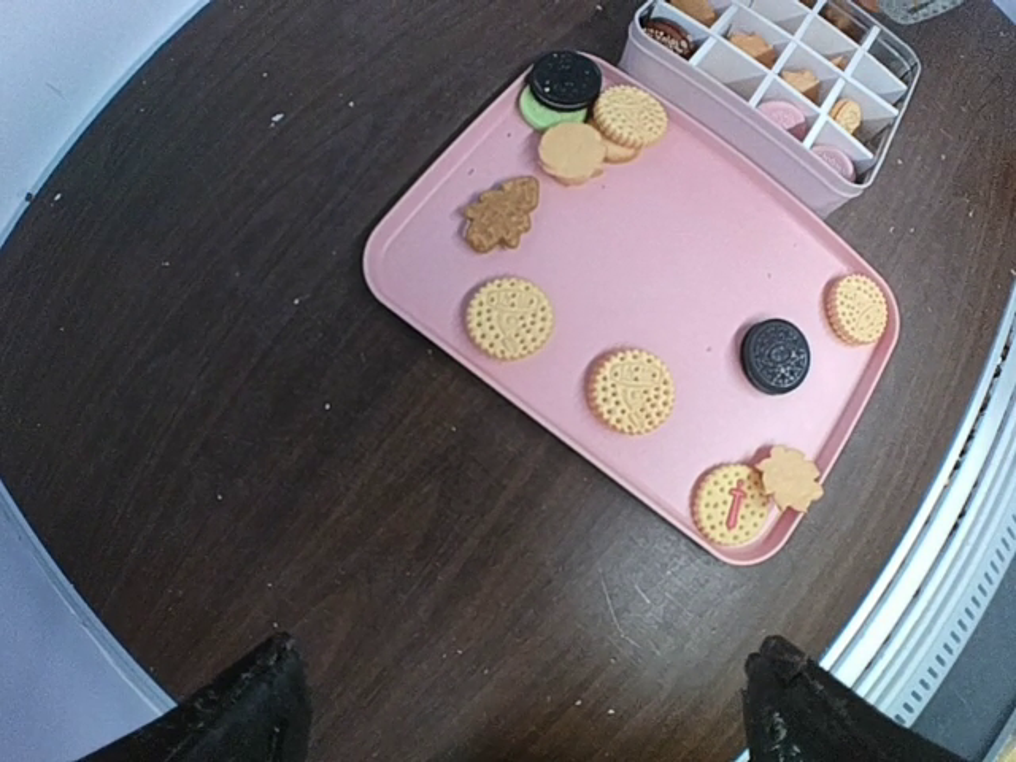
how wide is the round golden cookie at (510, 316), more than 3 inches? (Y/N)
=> N
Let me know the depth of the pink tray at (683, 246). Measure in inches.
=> Maybe 12.2 inches.
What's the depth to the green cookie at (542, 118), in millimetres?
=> Looks like 308 millimetres.
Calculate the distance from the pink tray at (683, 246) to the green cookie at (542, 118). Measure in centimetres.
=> The distance is about 12.1 centimetres.
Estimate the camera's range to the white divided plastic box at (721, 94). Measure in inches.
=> Maybe 10.7 inches.
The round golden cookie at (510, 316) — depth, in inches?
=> The camera is 11.6 inches from the round golden cookie at (510, 316).
